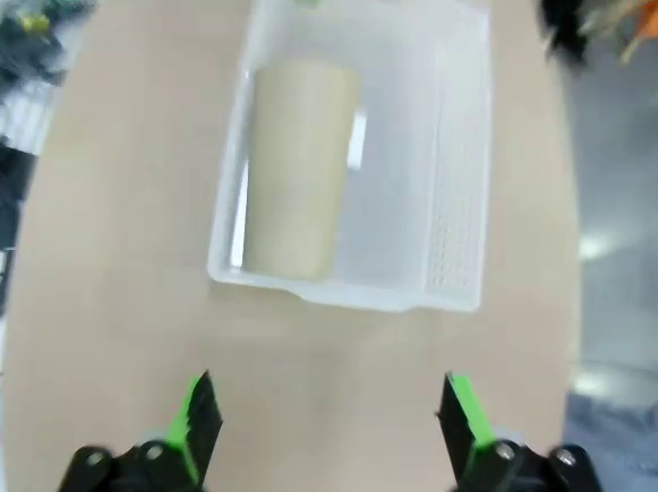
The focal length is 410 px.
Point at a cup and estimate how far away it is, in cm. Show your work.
Location: (299, 171)
Edges: (250, 159), (345, 174)
Size in pixels = √((345 - 250)² + (174 - 159)²) = 96 px
Real size ≈ 7.0 cm
Distance from the camera = focal length · real size / size in pixels = 410 · 7.0 / 96 = 29.9 cm
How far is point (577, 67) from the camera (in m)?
1.75
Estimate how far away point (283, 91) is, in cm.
26.8
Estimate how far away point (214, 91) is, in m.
0.36
